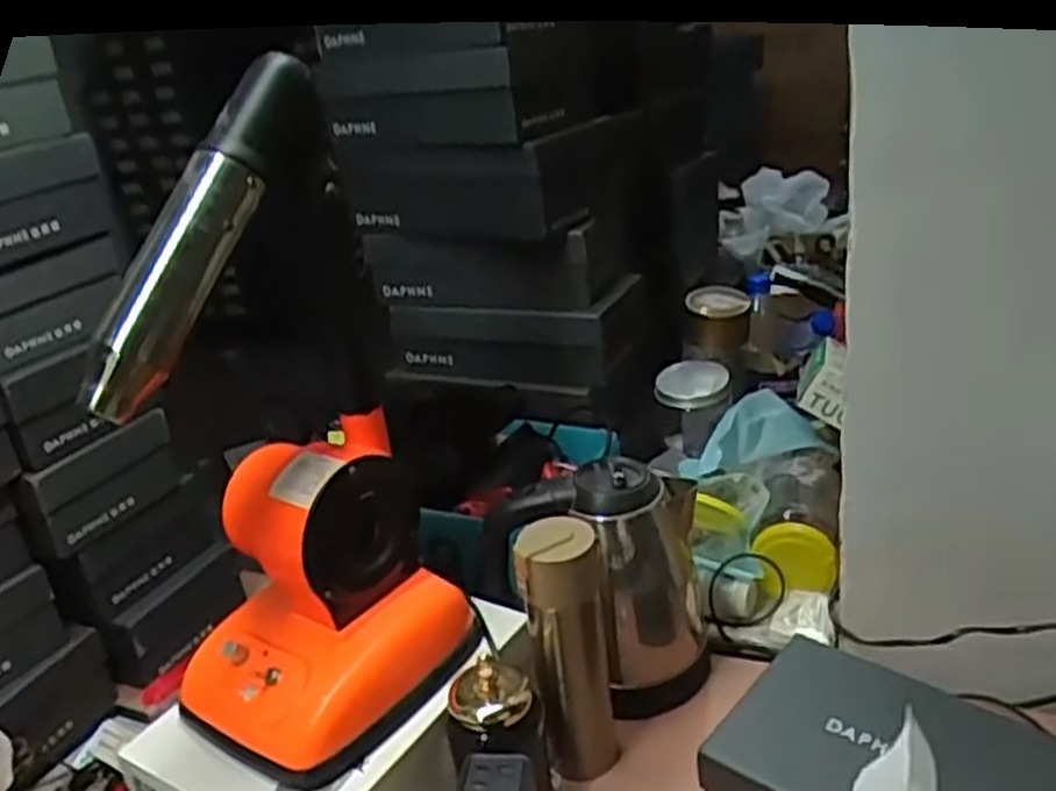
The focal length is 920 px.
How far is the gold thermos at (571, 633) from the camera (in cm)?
79.2
